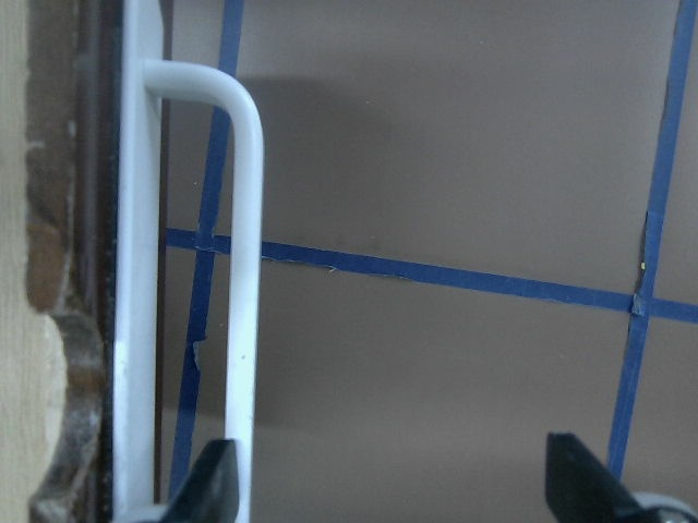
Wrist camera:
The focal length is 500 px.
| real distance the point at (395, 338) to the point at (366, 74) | 144 millimetres. |
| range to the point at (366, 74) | 271 millimetres. |
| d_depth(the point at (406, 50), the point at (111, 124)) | 156 millimetres. |
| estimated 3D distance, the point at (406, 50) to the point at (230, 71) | 95 millimetres. |
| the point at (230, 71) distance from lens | 272 millimetres. |
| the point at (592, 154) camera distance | 272 millimetres. |
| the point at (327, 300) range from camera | 277 millimetres. |
